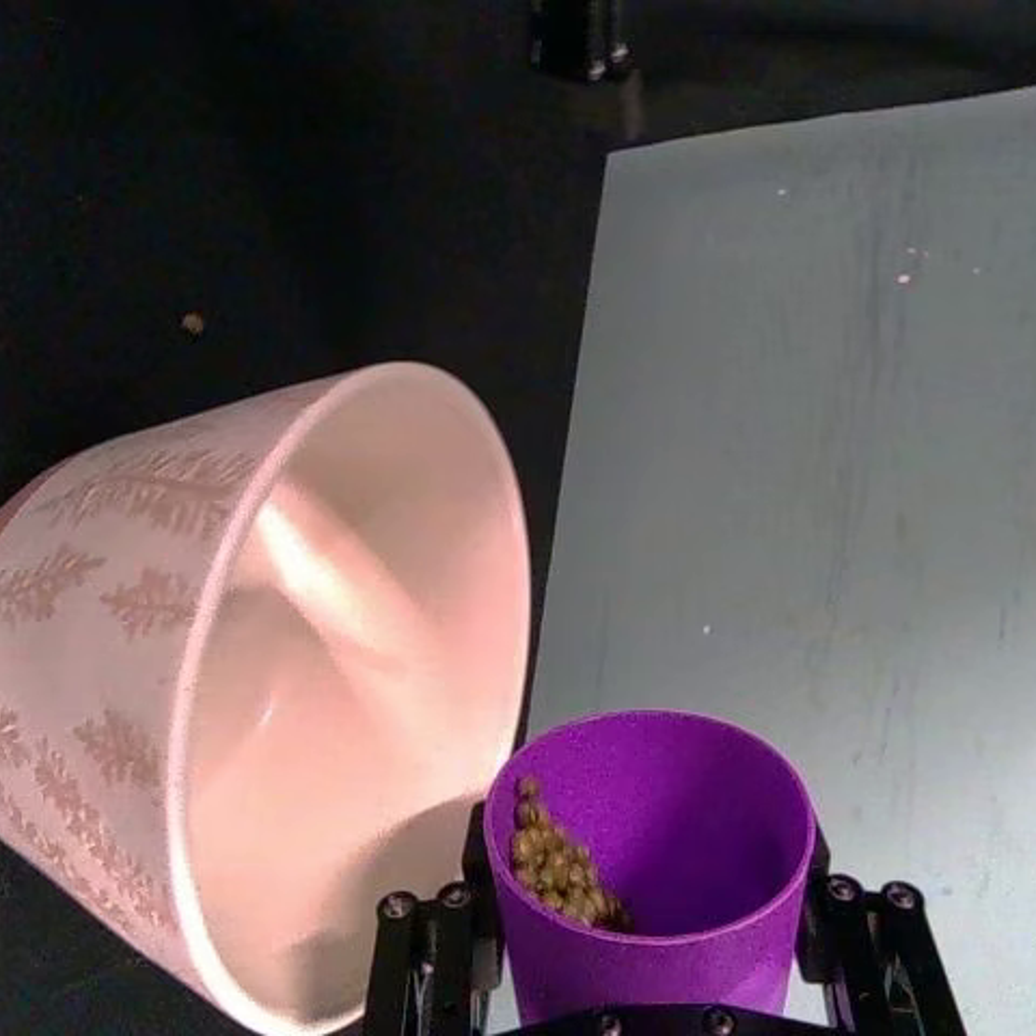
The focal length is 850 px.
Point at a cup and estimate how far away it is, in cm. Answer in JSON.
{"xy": [229, 652], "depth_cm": 22.9}
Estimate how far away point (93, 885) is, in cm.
14.1
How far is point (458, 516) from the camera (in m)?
0.220
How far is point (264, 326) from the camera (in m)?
0.245
